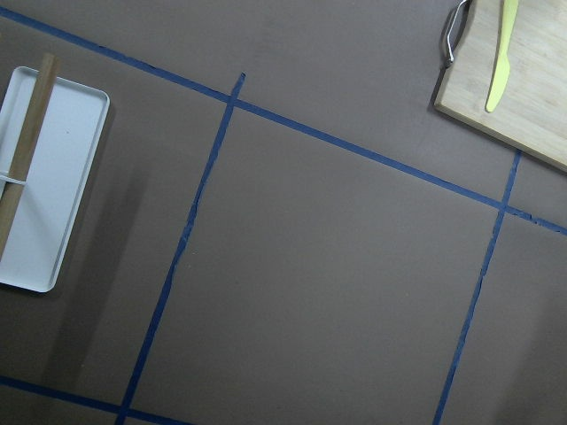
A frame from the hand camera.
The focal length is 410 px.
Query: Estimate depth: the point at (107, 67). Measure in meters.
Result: The point at (107, 67) sits about 0.487 meters away.
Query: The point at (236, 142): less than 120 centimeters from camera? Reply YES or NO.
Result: YES
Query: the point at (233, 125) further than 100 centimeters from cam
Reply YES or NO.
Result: NO
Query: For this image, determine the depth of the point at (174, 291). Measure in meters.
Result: The depth is 0.499 meters.
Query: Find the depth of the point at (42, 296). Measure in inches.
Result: 18.6 inches or so.
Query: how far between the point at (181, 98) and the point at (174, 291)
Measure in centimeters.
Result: About 23.5 centimeters, straight-line.
